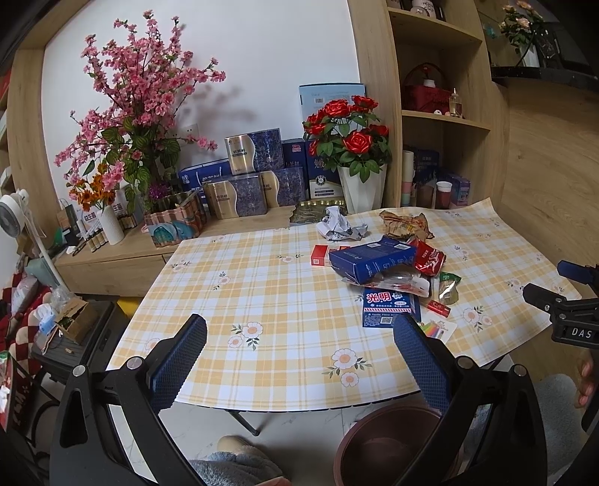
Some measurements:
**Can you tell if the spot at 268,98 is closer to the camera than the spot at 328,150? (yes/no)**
no

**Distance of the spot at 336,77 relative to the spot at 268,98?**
31.4 cm

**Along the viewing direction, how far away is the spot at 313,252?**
54.9 cm

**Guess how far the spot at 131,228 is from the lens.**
103.0 cm

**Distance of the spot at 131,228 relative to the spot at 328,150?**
110.0 cm

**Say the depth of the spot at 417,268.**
43.7 cm

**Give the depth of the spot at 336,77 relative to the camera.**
79.4 cm

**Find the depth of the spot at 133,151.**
70.3 cm

